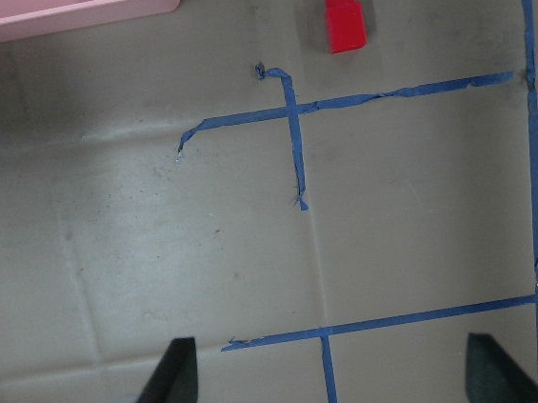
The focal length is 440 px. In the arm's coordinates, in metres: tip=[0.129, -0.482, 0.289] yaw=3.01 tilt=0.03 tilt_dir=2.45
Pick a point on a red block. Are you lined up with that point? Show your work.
Red block: at (344, 10)
Spot straight below the gripper: (300, 205)
Error right in the image ≈ 0.041 m
Error up in the image ≈ 0.181 m
Image right, in the arm's axes = (cos(yaw), sin(yaw)) = (cos(3.01), sin(3.01)) = (-0.991, 0.131)
Image up, in the arm's axes = (-sin(yaw), cos(yaw)) = (-0.131, -0.991)
Move = error right · image right + error up · image up = 0.041 · (-0.991, 0.131) + 0.181 · (-0.131, -0.991) = (-0.064, -0.174) m
New position = tip + move = (0.129, -0.482) + (-0.064, -0.174) = (0.065, -0.656) m
Length of the move = √((-0.064)² + (-0.174)²) = 0.185 m
Lined up (within 0.02 m)? 0.185 ≥ 0.02, so no
